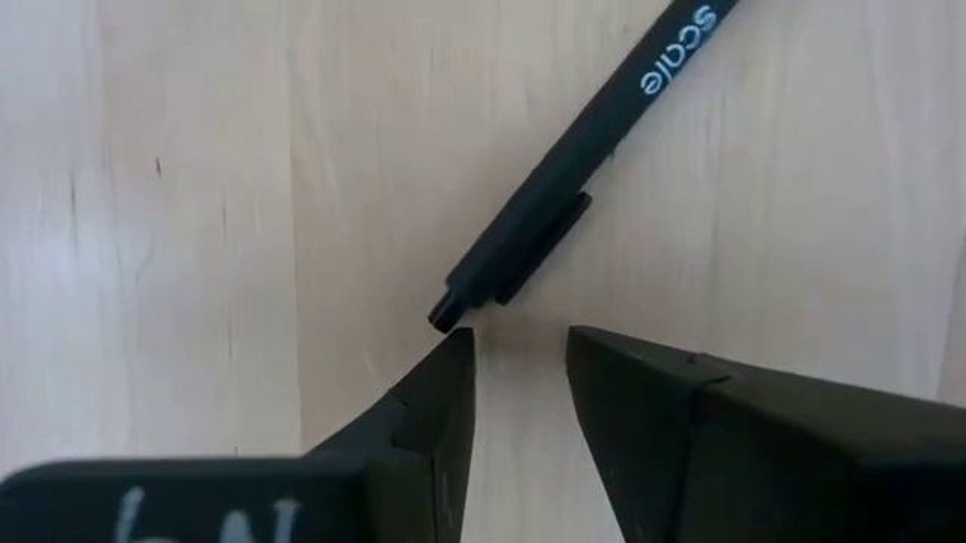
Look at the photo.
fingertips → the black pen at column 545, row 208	0.032 meters
